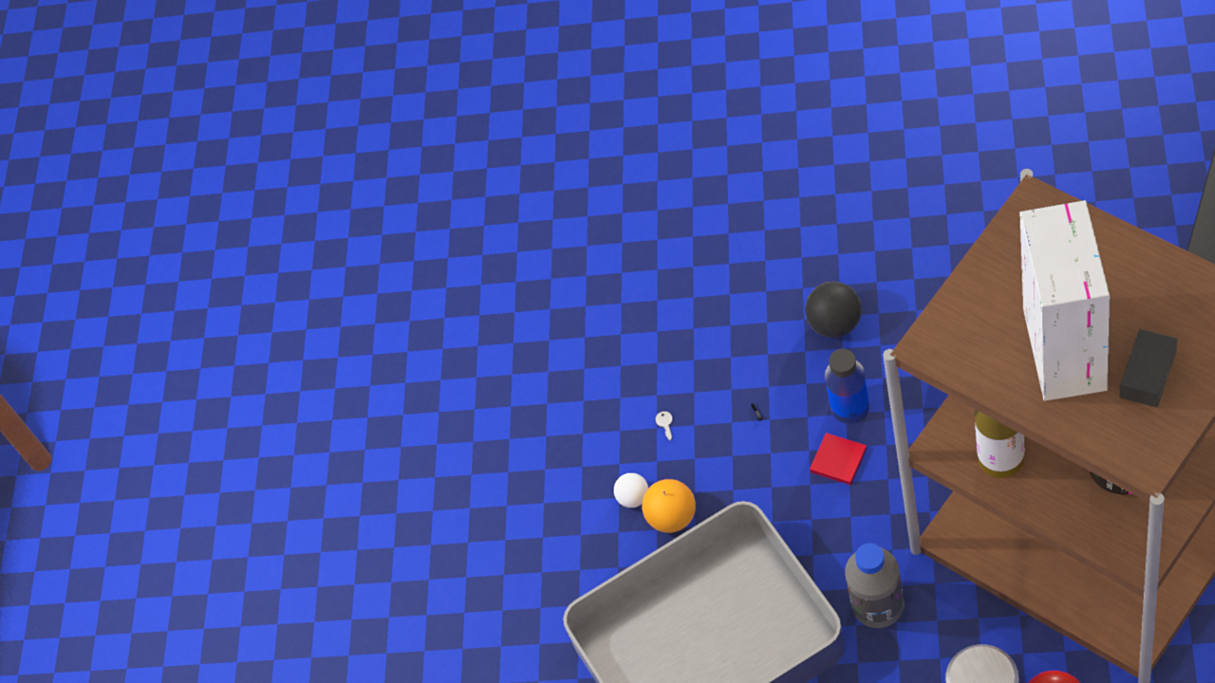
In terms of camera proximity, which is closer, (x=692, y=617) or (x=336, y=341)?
(x=692, y=617)

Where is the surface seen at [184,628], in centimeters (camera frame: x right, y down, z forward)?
(-49.4, 33.6, 261.3)

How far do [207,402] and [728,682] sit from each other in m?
0.765

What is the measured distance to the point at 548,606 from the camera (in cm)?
254.5

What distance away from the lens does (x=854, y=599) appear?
2419mm

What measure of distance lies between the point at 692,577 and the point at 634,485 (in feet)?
0.412

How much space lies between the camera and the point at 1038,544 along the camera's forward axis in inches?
96.82

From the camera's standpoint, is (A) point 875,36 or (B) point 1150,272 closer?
(B) point 1150,272

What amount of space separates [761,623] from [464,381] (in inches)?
19.49

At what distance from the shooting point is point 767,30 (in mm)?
2916

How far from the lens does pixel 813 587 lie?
243.7 centimetres

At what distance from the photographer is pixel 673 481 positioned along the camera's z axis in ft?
8.348

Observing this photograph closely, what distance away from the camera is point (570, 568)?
100.97 inches

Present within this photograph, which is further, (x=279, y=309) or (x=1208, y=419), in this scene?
(x=279, y=309)

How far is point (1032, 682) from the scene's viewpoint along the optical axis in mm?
2340

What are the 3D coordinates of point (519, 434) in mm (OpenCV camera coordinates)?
(-105, 112, 2668)

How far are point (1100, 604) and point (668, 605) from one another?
475 millimetres
